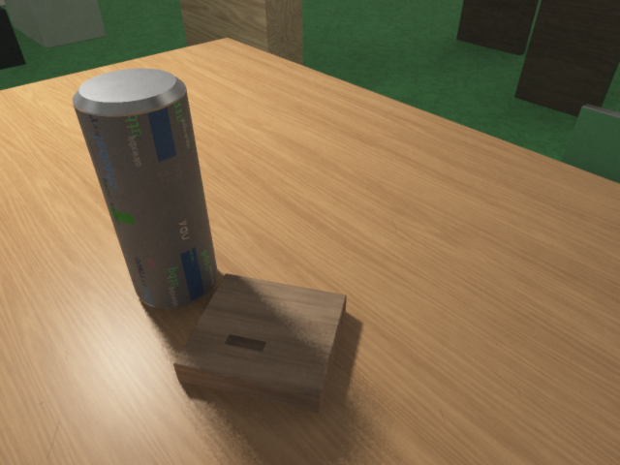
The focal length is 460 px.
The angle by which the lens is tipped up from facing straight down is 52°.
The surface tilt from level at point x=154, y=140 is 90°.
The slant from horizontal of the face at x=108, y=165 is 90°.
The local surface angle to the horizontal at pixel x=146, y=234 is 90°.
